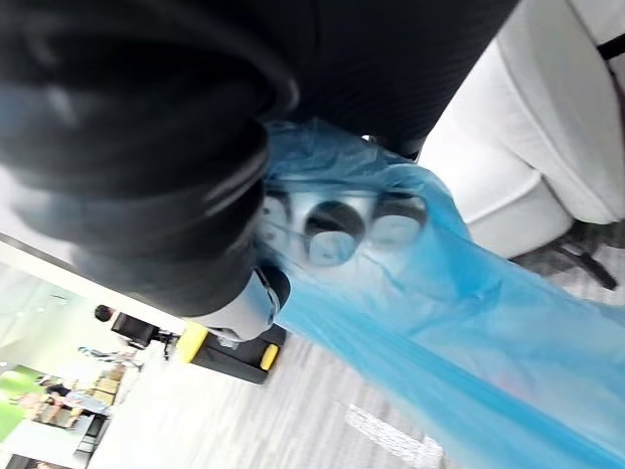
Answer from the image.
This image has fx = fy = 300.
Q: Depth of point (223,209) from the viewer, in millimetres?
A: 62 millimetres
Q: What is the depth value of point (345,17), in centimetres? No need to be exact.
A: 5 centimetres
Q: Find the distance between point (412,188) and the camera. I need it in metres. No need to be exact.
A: 0.10 metres
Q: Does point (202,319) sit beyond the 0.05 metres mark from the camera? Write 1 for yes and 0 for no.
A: 1
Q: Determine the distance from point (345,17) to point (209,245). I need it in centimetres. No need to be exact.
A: 5 centimetres
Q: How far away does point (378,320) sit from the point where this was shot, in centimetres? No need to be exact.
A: 13 centimetres
